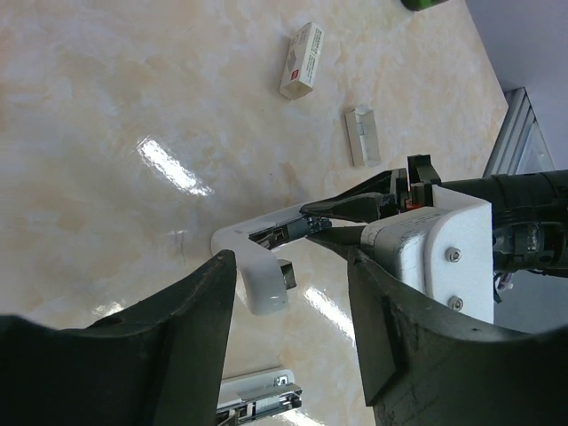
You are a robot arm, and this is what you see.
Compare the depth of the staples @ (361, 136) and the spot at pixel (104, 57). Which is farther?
The staples @ (361, 136).

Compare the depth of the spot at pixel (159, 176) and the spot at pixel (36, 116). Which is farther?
The spot at pixel (159, 176).

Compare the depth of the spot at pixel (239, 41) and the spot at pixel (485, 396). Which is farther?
The spot at pixel (239, 41).

